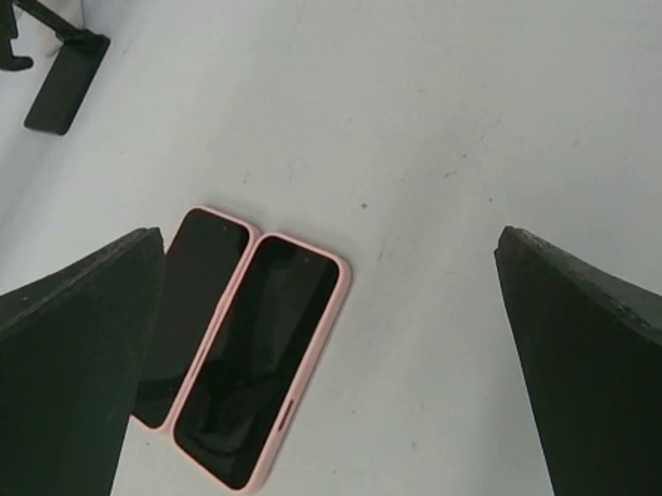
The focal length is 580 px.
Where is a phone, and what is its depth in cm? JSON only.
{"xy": [259, 355], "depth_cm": 36.6}
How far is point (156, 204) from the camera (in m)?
0.474
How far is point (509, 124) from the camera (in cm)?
35.4
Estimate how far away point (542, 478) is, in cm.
27.4
